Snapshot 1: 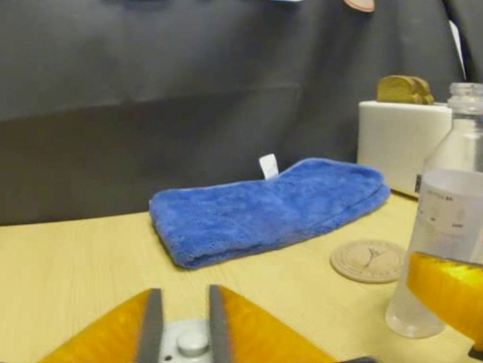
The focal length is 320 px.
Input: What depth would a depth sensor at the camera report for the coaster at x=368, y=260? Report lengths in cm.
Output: 33.3 centimetres
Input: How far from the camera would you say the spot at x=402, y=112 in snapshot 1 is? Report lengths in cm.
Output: 50.7 centimetres
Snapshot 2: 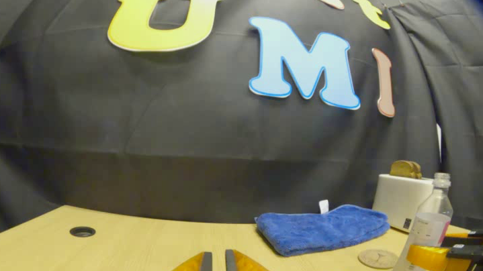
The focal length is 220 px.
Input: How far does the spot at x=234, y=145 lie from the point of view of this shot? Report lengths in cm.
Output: 54.1 centimetres
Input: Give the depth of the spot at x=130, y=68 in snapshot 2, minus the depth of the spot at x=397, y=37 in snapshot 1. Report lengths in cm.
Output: -12.0 centimetres
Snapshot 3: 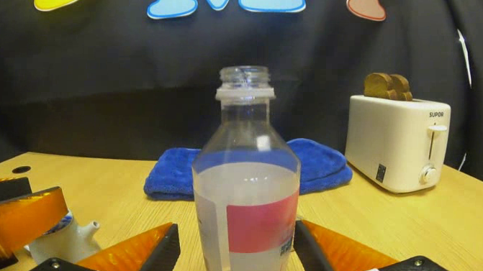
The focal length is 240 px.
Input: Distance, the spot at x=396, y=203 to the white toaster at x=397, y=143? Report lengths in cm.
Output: 10.5 centimetres
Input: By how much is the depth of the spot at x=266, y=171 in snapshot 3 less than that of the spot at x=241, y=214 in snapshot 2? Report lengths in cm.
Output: 43.0 centimetres
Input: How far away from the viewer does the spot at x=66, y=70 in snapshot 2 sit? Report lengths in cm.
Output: 42.7 centimetres
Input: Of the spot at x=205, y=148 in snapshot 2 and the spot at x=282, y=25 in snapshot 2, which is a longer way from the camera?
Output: the spot at x=282, y=25 in snapshot 2
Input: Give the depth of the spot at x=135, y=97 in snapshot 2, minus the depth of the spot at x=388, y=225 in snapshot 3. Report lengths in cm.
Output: 27.1 centimetres
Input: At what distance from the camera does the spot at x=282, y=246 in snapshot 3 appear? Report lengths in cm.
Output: 11.3 centimetres
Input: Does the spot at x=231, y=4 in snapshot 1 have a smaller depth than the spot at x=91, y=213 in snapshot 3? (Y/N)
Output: N
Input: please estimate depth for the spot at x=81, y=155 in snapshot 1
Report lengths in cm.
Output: 43.3 centimetres
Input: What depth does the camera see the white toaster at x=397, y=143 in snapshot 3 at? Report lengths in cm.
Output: 28.7 centimetres
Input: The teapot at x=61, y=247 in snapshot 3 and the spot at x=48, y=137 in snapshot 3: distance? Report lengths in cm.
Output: 52.6 centimetres
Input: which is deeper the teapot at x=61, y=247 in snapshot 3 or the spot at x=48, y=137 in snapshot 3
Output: the spot at x=48, y=137 in snapshot 3
